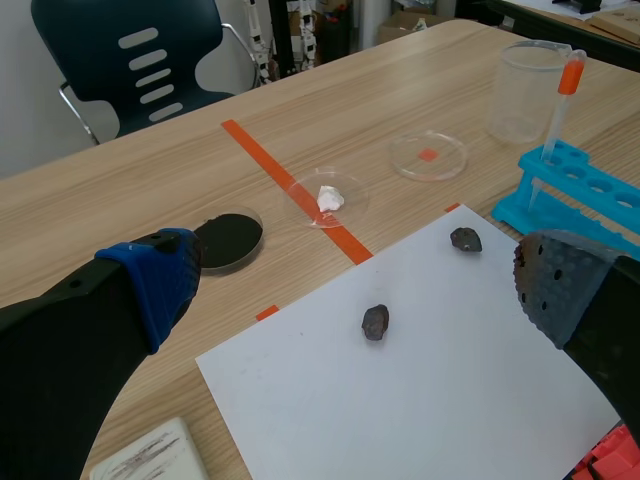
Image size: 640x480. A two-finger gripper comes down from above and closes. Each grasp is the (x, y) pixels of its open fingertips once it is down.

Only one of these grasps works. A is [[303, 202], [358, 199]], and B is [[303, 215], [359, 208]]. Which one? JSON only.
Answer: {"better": "A", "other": "slips"}

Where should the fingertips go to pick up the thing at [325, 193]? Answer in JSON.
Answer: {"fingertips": [[308, 203], [353, 200]]}

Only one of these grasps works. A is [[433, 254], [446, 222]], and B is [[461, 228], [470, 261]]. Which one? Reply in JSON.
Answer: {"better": "B", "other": "slips"}

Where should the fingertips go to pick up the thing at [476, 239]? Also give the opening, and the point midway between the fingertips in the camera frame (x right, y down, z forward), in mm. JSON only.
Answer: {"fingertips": [[463, 269], [466, 221]], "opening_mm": 62, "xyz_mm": [133, -3, 369]}

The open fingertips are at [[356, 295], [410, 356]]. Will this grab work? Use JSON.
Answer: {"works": true}

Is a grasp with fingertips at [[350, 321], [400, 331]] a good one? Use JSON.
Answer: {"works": true}

